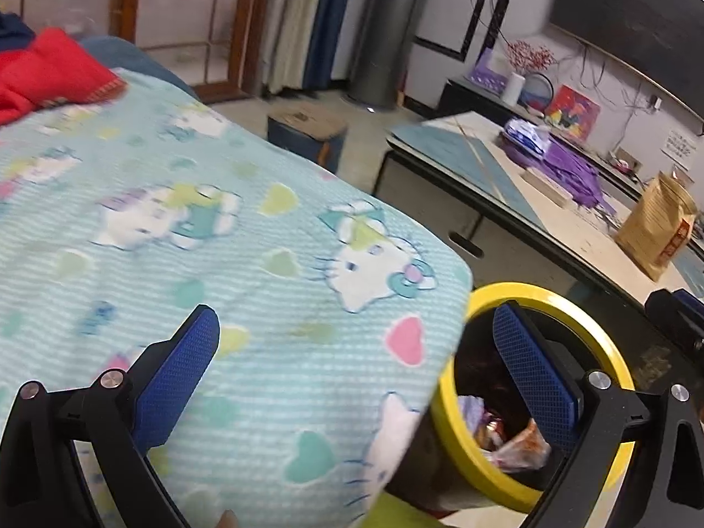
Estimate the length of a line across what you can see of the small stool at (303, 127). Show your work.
Physical size: about 33.1 cm
Opposite edges: (270, 111), (342, 147)
Size in pixels = sqrt((342 - 270)^2 + (147 - 111)^2) = 80 px
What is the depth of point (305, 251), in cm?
25.5
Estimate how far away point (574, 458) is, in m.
0.042
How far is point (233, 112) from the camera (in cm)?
181.1
